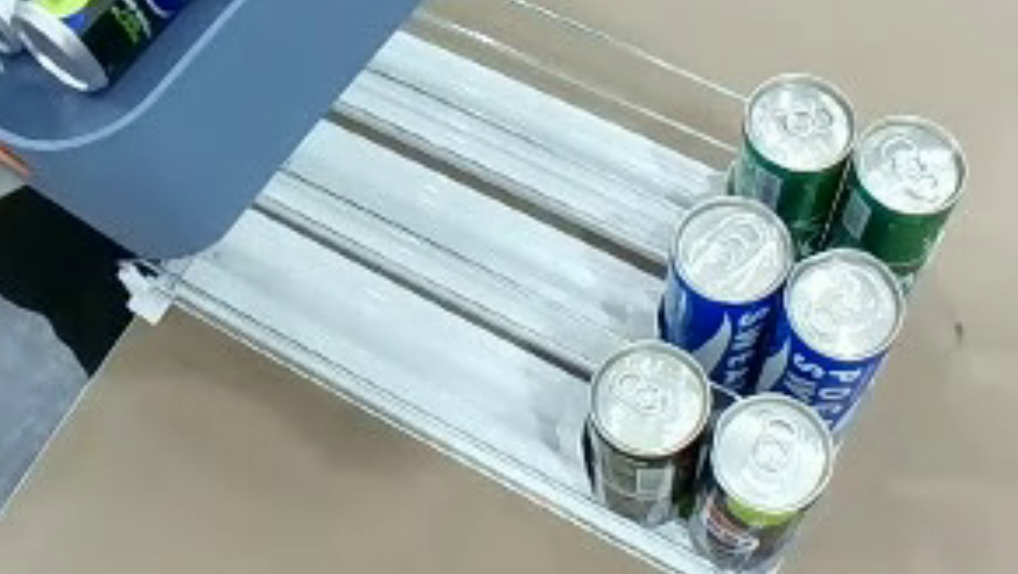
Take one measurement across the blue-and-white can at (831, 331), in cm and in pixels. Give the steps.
True size: about 4.7 cm
Endpoints: (786, 306), (883, 361)
Apparent size = sqrt((883 - 786)^2 + (361 - 306)^2) = 112 px
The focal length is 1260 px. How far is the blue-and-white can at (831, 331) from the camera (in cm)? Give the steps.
Distance from the camera = focal length * true size / apparent size = 1260 * 4.7 / 112 = 52.9 cm
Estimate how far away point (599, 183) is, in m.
0.698
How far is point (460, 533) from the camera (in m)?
0.633
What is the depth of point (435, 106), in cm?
72.9
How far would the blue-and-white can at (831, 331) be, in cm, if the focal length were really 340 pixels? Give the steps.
Distance from the camera = focal length * true size / apparent size = 340 * 4.7 / 112 = 14.3 cm
